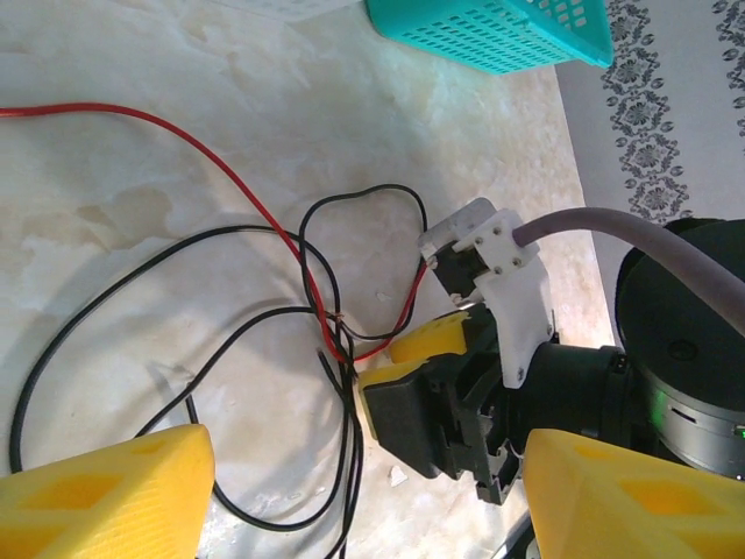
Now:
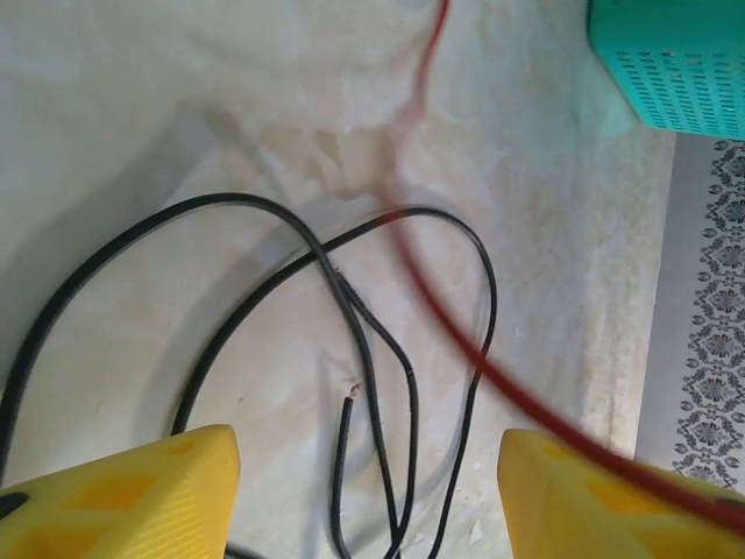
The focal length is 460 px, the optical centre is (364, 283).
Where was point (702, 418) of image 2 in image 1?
hidden
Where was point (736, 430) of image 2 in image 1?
hidden
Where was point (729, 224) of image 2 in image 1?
[634, 127]
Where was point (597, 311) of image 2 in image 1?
hidden
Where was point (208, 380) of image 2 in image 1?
[37, 406]
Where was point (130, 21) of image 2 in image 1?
out of view
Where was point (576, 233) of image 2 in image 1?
[433, 194]
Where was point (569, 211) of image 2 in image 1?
[415, 178]
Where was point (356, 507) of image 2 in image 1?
[230, 473]
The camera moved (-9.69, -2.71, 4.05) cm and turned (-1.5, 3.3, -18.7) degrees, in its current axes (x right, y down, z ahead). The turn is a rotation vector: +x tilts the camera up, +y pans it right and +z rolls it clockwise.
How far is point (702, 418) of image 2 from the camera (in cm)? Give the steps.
In image 1: hidden, so can't triangulate
Estimated depth ≈ 61.0 cm
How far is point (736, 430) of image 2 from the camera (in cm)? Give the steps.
In image 1: hidden, so can't triangulate
Estimated depth ≈ 58.9 cm
